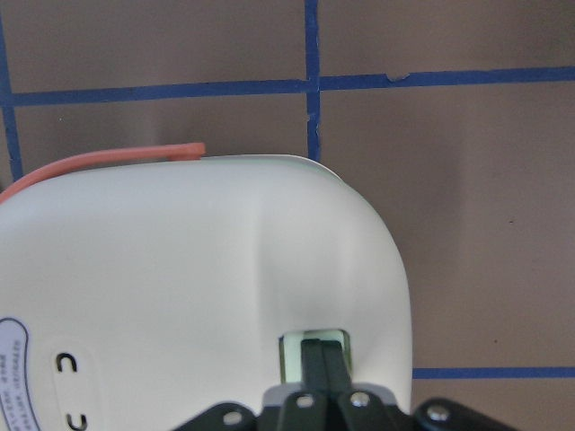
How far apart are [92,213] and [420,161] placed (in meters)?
0.232

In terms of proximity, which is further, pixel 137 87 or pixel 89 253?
pixel 137 87

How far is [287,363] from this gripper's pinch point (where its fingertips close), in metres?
0.018

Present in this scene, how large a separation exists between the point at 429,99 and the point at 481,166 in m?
0.065

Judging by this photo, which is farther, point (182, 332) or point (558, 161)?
point (558, 161)

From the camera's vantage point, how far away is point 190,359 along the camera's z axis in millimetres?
177

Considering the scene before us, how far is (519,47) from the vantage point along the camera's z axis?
29.5cm

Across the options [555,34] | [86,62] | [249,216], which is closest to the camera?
[249,216]

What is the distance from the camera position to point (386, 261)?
17.6cm

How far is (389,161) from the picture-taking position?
0.316m

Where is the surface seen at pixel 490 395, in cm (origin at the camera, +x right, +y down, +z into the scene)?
(16.6, 15.4, 34.8)

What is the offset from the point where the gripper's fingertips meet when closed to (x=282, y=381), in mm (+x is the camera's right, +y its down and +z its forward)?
(-15, 10, 13)

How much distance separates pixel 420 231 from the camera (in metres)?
0.325

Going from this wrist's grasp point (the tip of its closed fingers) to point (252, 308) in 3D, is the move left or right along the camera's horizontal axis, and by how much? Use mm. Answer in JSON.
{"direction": "left", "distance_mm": 27}

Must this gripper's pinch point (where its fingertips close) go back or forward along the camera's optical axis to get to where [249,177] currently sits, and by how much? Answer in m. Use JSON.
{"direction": "forward", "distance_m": 0.021}

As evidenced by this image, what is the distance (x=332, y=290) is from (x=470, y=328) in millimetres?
220

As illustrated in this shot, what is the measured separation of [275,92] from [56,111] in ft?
0.567

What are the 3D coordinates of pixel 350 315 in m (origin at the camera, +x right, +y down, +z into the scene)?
(0.024, 0.043, 0.171)

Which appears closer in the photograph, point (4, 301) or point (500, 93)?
point (4, 301)

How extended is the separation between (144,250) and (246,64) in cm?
18.7

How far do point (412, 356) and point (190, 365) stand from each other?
0.228 meters

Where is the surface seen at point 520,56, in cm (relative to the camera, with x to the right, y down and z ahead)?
(16.3, -11.3, 29.7)

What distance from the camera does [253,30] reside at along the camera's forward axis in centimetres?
30.4

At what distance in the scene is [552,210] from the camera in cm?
31.6

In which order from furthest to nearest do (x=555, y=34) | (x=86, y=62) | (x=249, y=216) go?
(x=86, y=62) → (x=555, y=34) → (x=249, y=216)

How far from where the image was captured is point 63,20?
309 mm

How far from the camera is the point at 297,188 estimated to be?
0.176 meters
